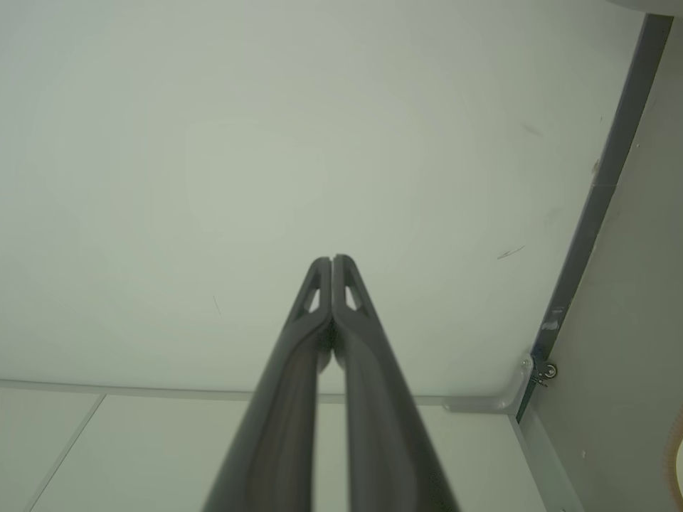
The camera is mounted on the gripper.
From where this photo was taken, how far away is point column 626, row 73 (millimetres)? 668
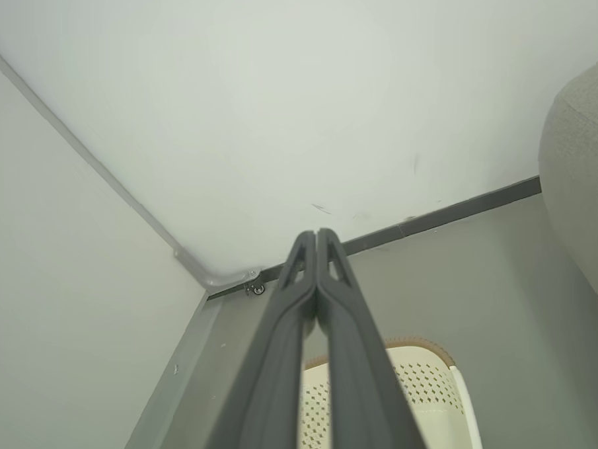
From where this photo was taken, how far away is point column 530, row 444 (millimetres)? 441
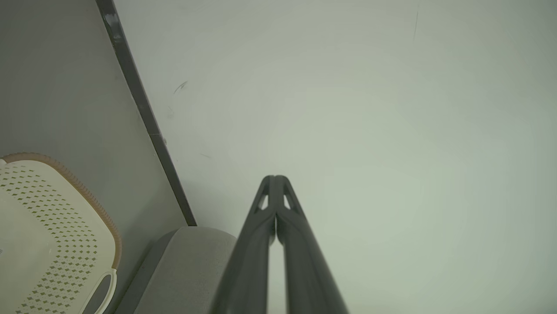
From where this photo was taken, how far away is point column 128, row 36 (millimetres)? 569
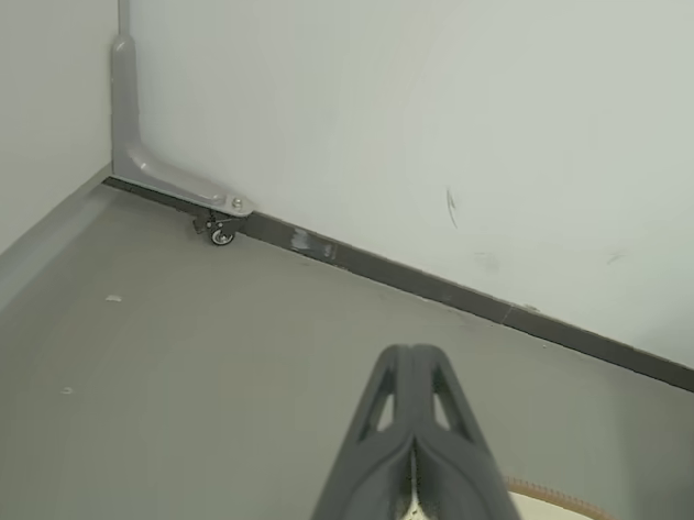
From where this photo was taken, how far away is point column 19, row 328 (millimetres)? 712
